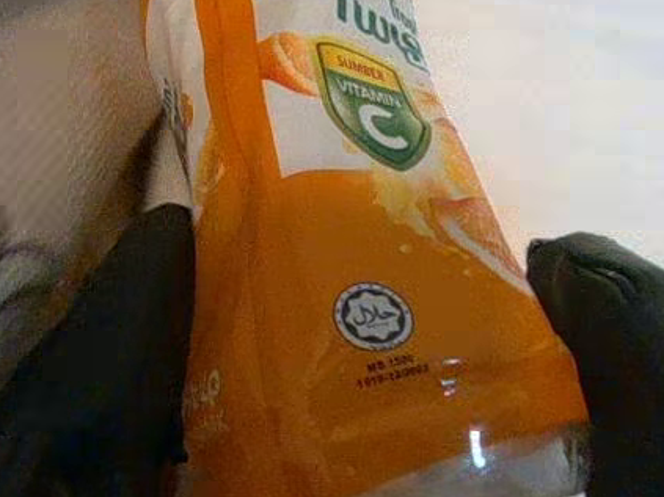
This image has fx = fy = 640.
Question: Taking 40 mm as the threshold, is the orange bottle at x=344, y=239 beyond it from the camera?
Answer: Yes.

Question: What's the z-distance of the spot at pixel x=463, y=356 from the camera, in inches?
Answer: 2.9 in.

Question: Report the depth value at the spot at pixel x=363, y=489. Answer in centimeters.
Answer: 7.0 cm.

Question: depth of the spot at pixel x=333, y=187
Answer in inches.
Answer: 3.3 in.

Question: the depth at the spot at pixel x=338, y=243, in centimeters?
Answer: 8.1 cm.

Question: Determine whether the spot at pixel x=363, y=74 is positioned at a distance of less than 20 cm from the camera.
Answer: Yes.

